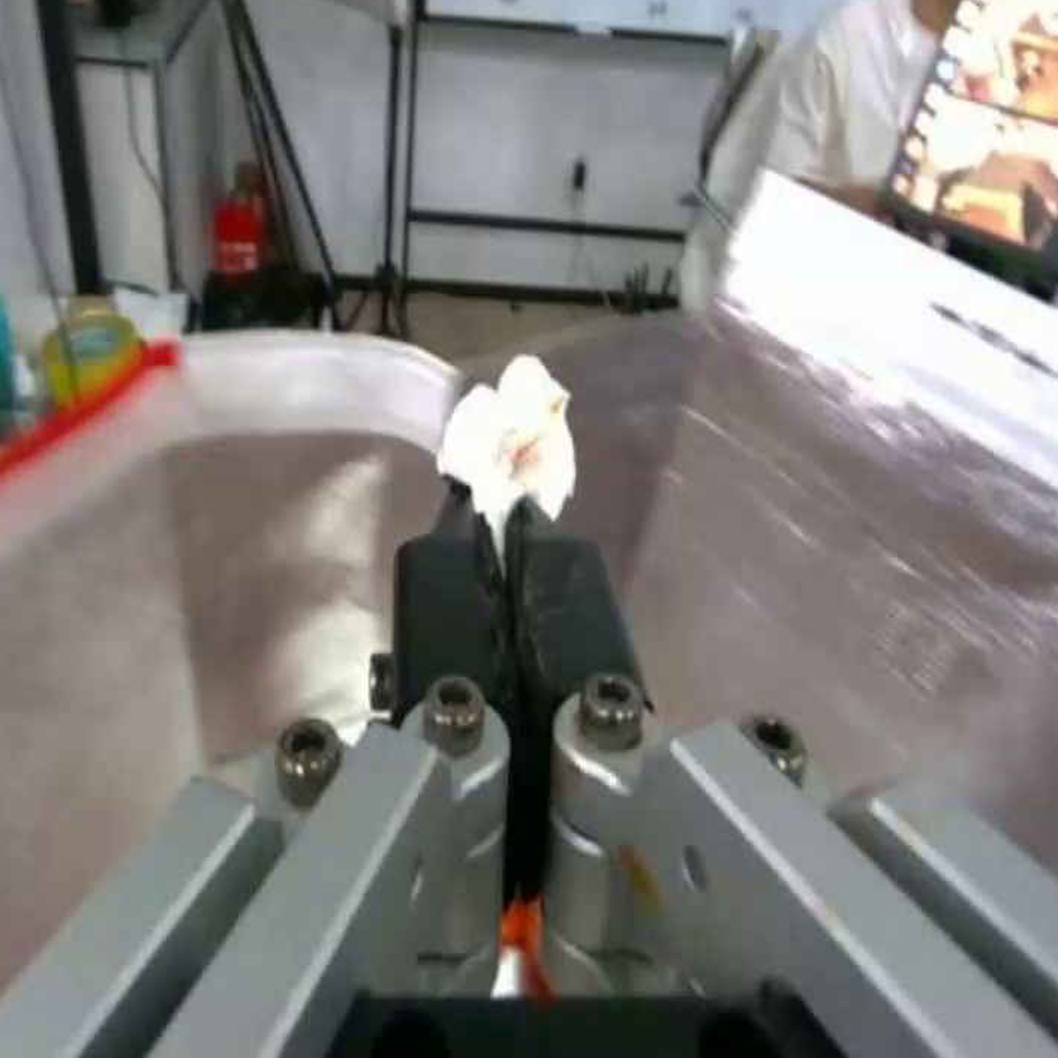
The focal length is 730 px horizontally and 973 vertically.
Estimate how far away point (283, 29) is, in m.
2.498
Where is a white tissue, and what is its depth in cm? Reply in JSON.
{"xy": [505, 436], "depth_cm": 13.4}
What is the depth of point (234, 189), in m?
2.721
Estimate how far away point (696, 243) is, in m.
1.896
